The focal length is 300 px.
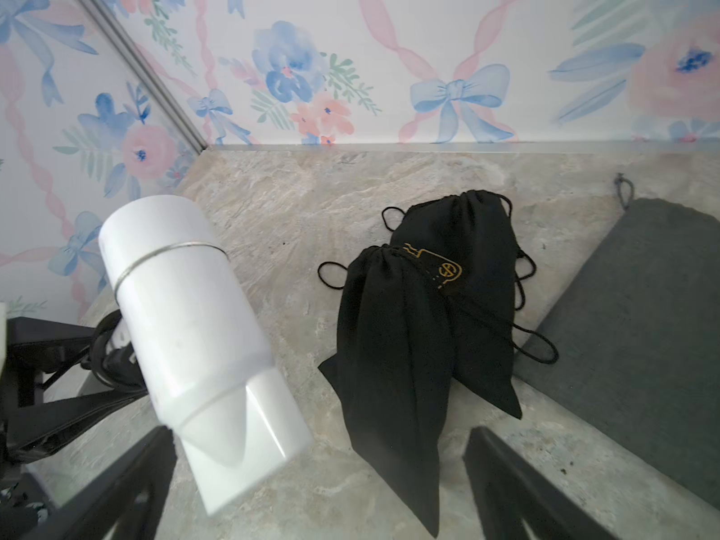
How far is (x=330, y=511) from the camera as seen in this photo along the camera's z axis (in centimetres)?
34.7

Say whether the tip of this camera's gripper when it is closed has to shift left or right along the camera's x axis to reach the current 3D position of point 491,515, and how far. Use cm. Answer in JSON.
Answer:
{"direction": "right", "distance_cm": 4.7}

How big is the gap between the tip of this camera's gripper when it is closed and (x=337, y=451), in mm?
324

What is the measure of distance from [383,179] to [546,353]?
376 millimetres

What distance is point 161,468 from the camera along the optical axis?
8.1 cm

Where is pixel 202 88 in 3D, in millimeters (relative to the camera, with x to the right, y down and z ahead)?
(-352, -377, 636)

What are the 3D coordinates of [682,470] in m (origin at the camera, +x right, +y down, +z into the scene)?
(0.273, 0.160, 0.297)

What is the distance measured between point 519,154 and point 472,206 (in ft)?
0.63

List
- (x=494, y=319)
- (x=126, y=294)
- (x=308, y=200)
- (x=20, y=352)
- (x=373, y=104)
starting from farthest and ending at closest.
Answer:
(x=308, y=200)
(x=373, y=104)
(x=494, y=319)
(x=20, y=352)
(x=126, y=294)

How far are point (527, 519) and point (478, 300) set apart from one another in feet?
0.92

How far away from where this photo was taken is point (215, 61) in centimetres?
57.1

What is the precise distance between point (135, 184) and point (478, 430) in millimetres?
906

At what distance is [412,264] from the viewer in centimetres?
37.3

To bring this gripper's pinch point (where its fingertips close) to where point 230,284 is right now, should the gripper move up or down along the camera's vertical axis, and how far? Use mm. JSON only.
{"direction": "up", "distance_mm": 43}

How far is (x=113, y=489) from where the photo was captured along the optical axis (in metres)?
0.06

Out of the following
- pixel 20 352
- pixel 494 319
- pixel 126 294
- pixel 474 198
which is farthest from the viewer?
pixel 474 198

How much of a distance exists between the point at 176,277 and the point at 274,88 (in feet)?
1.78

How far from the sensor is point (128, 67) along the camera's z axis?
0.66 m

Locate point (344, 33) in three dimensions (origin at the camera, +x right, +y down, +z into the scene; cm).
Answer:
(-2.6, -33.0, 45.4)

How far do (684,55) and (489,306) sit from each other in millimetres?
327

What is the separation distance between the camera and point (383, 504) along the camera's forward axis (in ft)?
1.12

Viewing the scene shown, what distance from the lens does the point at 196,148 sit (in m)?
0.83

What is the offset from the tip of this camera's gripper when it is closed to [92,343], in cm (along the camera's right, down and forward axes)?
(-19.2, 0.1, 11.2)

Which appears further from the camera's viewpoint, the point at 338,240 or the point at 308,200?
the point at 308,200

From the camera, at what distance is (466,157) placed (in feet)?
1.79

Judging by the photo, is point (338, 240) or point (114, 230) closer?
point (114, 230)

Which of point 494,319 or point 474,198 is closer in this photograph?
point 494,319
